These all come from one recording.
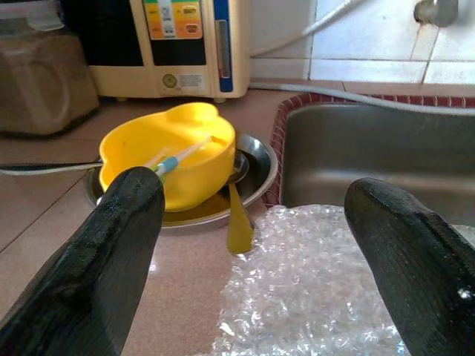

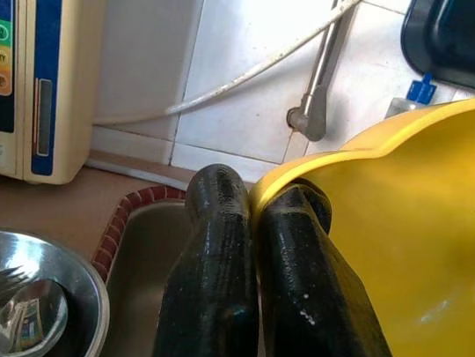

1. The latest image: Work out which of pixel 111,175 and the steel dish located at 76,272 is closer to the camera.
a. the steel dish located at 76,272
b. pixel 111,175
a
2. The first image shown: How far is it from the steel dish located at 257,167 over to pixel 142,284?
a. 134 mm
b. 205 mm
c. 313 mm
b
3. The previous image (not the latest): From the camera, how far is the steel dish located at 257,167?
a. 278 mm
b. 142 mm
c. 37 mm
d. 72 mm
a
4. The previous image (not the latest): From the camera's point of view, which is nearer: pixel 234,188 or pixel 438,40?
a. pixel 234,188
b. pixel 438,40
a
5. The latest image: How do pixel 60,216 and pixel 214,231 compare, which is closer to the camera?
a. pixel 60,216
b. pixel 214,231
b
